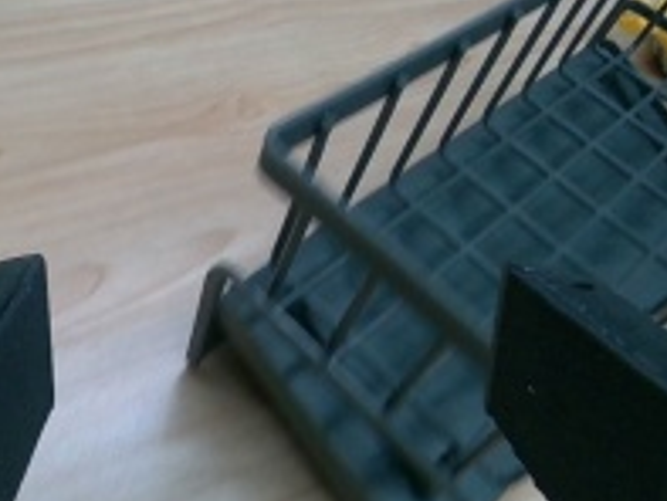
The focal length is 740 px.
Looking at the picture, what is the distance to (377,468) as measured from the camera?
20.4cm

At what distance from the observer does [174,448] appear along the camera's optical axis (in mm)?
217

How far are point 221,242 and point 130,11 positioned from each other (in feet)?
0.440

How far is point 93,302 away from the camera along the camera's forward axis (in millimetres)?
236

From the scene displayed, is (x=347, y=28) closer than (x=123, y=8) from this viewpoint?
No

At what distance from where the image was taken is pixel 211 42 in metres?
0.334

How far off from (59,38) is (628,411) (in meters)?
0.294

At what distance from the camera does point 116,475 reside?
0.675 feet

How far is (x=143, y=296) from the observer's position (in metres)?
0.244

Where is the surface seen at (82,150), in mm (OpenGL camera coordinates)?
(-97, 39, -273)

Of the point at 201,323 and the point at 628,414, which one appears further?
the point at 201,323

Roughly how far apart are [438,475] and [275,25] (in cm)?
23.2

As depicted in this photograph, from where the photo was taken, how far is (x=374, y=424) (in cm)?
20.6

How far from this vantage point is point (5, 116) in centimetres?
27.1

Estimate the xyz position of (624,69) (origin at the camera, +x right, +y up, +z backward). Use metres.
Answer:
(0.121, 0.077, -0.342)

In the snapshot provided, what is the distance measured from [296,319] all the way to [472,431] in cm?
6.1

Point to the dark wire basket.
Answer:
(529, 218)

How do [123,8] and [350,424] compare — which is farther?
[123,8]
